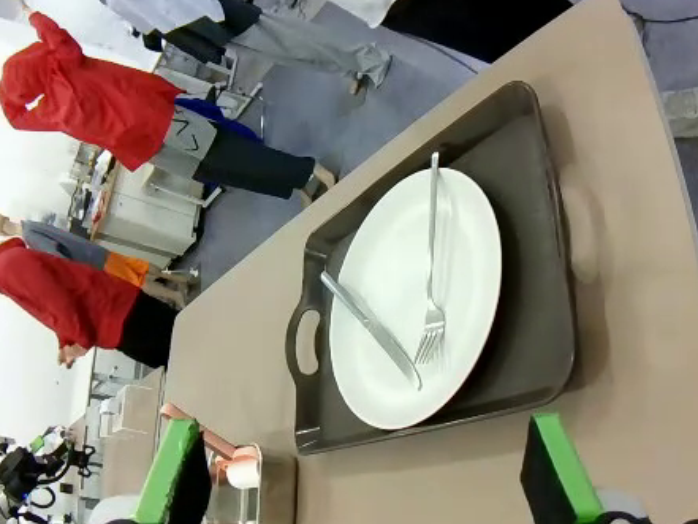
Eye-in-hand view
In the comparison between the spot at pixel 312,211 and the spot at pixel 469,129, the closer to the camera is the spot at pixel 469,129.
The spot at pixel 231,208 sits 4.2 m from the camera.
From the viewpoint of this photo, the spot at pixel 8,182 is 4.6 m away.
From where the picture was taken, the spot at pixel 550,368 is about 0.4 m away.
